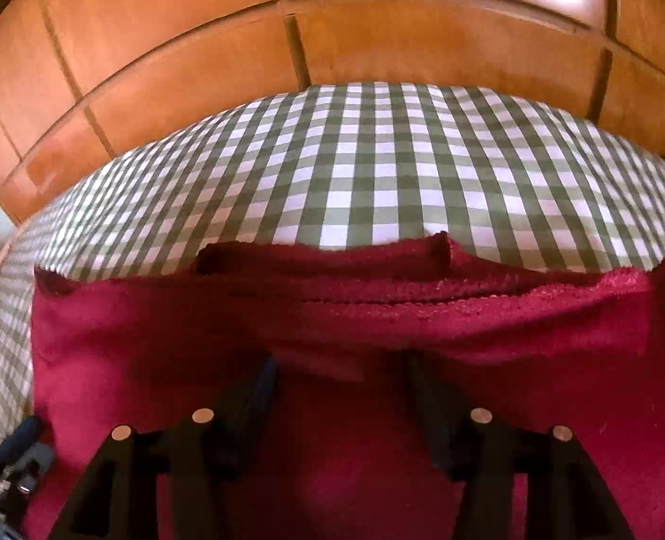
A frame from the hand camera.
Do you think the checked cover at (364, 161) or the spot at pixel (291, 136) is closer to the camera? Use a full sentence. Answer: Measured from the camera, the closer of the checked cover at (364, 161) and the spot at pixel (291, 136) is the checked cover at (364, 161).
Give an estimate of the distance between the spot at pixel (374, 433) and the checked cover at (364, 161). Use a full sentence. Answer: The actual distance between the spot at pixel (374, 433) and the checked cover at (364, 161) is close to 17cm.
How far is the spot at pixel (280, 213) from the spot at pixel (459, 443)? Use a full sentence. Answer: The direct distance between the spot at pixel (280, 213) and the spot at pixel (459, 443) works out to 16cm.
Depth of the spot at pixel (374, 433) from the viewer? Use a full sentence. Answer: In camera coordinates, the spot at pixel (374, 433) has a depth of 9cm.
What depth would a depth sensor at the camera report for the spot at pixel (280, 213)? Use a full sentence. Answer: The distance between the camera and the spot at pixel (280, 213) comes out to 18cm.
